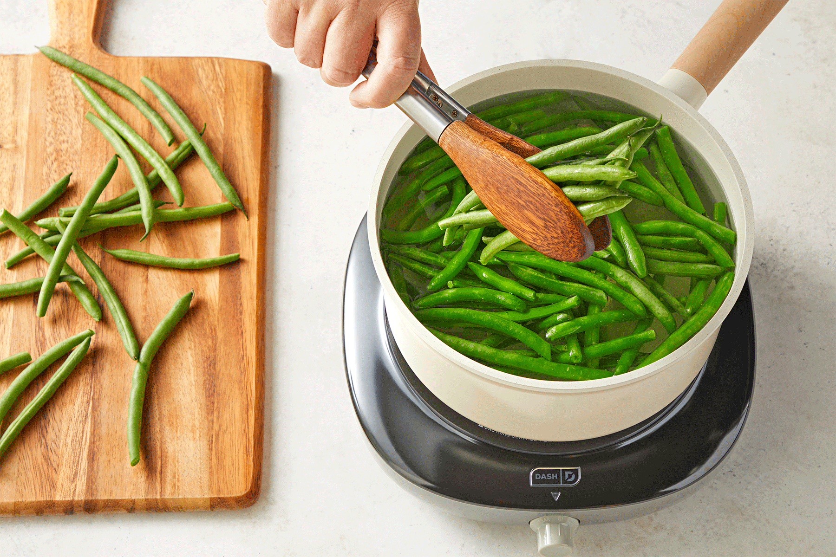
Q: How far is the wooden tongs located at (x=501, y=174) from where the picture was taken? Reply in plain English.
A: I'd say 16.1 in.
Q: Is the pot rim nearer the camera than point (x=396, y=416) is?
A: yes
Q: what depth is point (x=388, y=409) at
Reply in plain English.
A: Approximately 22.0 in.
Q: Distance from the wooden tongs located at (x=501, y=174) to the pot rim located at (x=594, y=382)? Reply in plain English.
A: Around 4.6 in.
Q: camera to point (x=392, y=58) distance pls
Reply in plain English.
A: Somewhere near 16.2 in.
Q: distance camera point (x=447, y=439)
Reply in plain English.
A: It's 21.3 in away.
